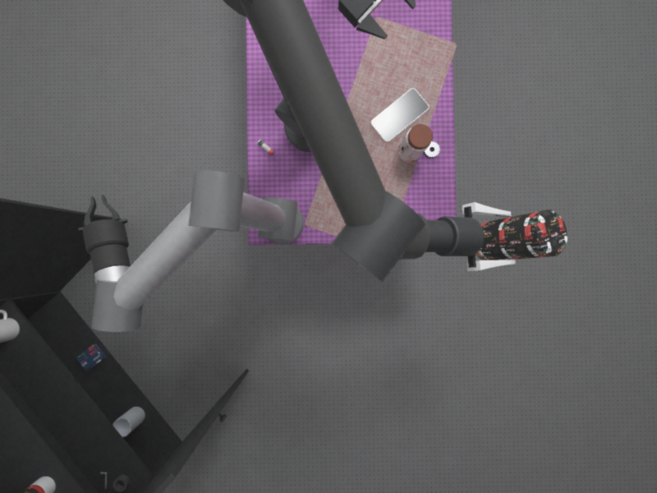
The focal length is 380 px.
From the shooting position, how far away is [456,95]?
5.446 feet

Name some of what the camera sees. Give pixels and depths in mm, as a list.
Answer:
- jar (415, 143): 889 mm
- phone (400, 115): 1017 mm

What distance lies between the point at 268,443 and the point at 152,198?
3.884ft

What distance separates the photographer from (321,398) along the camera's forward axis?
1633 millimetres

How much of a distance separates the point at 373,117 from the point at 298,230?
37.1 centimetres

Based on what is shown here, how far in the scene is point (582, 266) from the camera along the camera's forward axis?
5.390ft

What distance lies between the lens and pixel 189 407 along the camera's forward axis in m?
1.63

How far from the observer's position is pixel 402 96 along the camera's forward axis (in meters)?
1.02

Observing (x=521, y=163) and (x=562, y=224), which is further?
(x=521, y=163)

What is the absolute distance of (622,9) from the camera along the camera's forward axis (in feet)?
5.47

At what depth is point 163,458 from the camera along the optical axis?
156.7cm

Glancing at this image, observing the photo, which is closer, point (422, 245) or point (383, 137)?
point (422, 245)

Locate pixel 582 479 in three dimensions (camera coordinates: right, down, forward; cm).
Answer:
(110.0, 100.7, 162.3)

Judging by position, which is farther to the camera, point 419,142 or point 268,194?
point 268,194

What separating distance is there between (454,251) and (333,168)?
0.830 feet

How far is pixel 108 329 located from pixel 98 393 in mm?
1166

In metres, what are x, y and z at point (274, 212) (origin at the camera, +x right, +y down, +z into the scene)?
(-0.118, -0.075, 0.822)

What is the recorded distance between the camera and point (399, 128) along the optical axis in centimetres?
101.6
